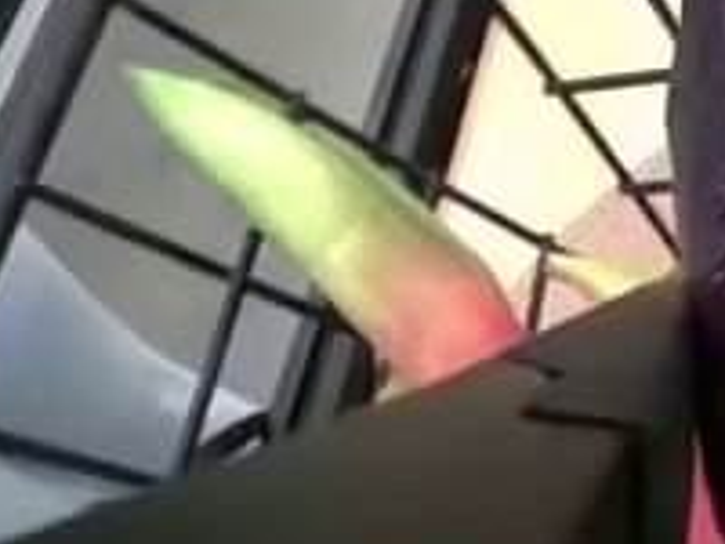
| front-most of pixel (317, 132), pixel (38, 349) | pixel (317, 132) |
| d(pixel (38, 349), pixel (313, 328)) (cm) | 52.3 |
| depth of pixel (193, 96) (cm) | 16.5 |
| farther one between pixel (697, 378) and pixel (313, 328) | pixel (313, 328) |
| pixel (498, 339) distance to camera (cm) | 14.7 |
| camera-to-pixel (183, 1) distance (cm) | 204.5 |
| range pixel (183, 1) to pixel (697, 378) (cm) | 203.4 |
